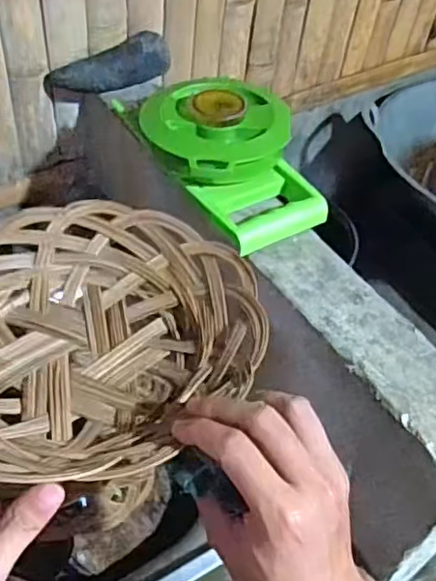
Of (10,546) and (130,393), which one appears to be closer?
(10,546)

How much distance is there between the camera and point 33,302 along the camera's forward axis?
1.490 feet

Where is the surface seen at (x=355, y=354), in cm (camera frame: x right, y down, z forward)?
(11.0, 5.2, 51.6)

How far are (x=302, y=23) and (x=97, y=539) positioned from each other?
0.720 metres

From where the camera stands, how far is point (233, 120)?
62.9cm

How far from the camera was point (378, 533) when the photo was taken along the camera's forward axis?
0.560 m

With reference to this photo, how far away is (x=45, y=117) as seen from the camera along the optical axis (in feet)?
2.500

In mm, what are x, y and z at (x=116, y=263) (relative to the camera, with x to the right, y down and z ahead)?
(-77, -20, 477)

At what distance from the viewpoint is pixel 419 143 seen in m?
1.062

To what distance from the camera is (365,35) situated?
998 mm

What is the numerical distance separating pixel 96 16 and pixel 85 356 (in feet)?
1.512

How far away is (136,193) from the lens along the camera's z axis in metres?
0.728

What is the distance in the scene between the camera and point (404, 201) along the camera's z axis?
108.5cm

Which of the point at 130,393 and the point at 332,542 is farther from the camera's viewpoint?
the point at 130,393

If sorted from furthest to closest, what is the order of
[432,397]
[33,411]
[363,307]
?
[363,307]
[432,397]
[33,411]

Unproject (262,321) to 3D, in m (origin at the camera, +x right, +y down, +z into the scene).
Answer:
(0.028, 0.020, 0.407)

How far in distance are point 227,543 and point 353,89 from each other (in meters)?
0.882

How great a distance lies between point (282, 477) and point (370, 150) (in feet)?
2.881

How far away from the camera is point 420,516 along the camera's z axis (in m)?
0.494

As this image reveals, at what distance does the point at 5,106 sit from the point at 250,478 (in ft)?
1.888

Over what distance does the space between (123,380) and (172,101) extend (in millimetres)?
334

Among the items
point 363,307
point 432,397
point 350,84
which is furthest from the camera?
point 350,84

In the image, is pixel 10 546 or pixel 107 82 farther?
pixel 107 82
